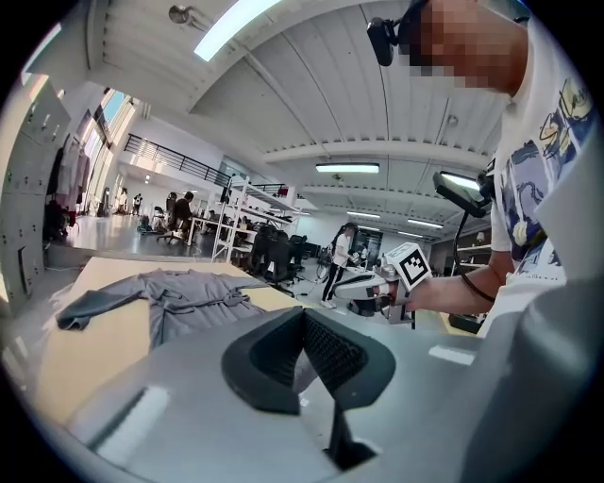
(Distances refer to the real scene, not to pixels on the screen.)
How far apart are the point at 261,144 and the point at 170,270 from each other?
3.097 metres

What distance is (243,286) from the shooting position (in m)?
0.766

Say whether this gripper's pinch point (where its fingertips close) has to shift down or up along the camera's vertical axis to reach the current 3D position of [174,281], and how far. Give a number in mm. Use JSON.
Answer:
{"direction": "down", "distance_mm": 154}

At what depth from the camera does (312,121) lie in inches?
71.33

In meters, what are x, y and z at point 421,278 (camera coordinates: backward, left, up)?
(-0.217, -0.230, -0.074)

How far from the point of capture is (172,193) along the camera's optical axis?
8.425 ft

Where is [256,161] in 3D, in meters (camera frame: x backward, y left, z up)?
(-3.061, 1.035, 1.858)

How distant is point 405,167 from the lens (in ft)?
7.206

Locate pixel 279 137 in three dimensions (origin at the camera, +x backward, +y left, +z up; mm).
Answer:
(-2382, 385, 1978)

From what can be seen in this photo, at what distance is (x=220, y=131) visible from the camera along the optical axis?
208.9 centimetres

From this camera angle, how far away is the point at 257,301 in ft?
2.177

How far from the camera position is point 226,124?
2093 millimetres

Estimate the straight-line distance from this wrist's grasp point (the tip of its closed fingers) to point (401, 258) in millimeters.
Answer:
217

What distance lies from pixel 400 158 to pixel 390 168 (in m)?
0.397

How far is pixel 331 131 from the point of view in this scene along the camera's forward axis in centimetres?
194.9

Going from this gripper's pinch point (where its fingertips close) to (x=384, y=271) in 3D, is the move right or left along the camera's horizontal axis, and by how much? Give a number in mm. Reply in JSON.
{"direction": "right", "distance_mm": 164}

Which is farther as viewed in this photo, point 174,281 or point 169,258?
point 169,258

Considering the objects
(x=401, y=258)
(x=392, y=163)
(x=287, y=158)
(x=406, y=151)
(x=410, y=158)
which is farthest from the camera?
(x=287, y=158)

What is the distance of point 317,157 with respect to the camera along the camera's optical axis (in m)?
2.782

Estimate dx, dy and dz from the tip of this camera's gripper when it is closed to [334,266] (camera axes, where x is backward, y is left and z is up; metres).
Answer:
(-2.281, -0.588, -0.407)

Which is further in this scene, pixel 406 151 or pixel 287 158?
pixel 287 158

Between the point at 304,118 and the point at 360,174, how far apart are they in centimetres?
185.1

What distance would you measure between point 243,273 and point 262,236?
1329mm

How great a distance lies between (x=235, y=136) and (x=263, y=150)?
2.501 feet

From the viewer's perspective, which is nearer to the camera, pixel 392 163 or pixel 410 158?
pixel 410 158

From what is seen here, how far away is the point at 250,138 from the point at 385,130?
99.72 inches

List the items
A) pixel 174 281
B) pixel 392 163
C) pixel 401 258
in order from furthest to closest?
1. pixel 392 163
2. pixel 174 281
3. pixel 401 258
